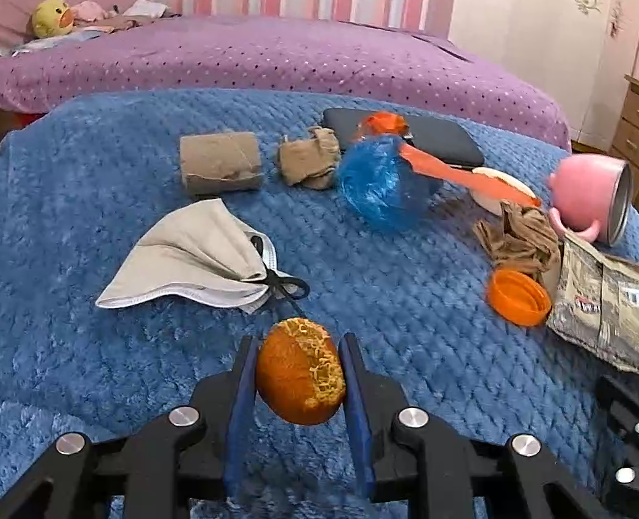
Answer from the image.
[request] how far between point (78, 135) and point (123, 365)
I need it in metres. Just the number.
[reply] 0.274
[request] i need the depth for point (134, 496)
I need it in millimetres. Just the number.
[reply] 50
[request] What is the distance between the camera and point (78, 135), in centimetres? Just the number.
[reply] 30.0
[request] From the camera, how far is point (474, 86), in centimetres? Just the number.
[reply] 88.5
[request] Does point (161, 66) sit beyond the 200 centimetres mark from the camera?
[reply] No.
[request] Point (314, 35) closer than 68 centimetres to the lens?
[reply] No.
